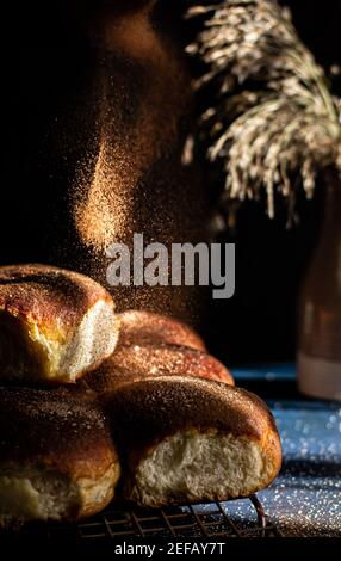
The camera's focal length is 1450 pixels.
I need the width of the golden brown bun near (192, 441).
a) 29.0 centimeters
b) 16.2 centimeters
c) 9.0 centimeters
d) 52.1 centimeters
c
Compute the depth of the golden brown bun near (192, 441) in camera coordinates.
a) 304.8 centimeters
b) 76.2 centimeters
c) 152.4 centimeters
b
